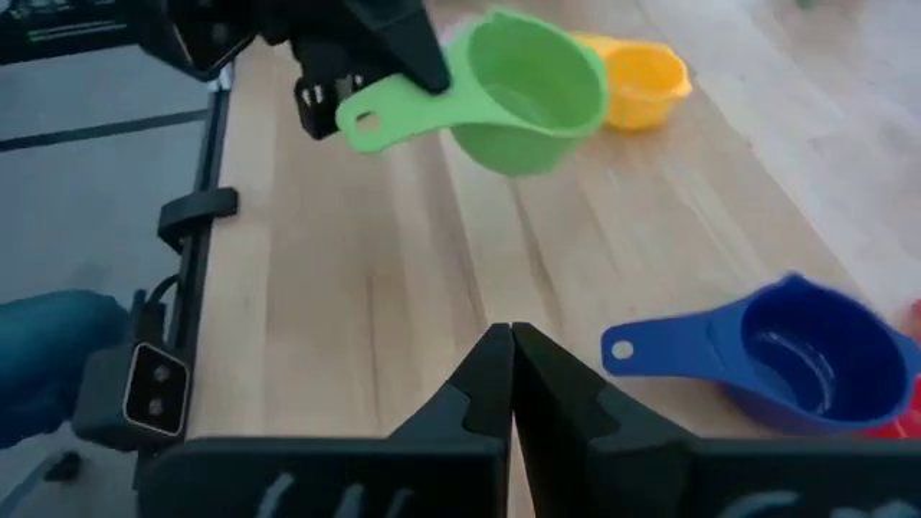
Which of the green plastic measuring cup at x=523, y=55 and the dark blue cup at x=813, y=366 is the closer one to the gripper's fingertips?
the green plastic measuring cup

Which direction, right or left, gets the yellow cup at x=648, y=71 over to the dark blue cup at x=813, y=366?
right

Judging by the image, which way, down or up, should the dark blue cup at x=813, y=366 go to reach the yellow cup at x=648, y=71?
up

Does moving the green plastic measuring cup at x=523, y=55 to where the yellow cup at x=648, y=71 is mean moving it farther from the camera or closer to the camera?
farther

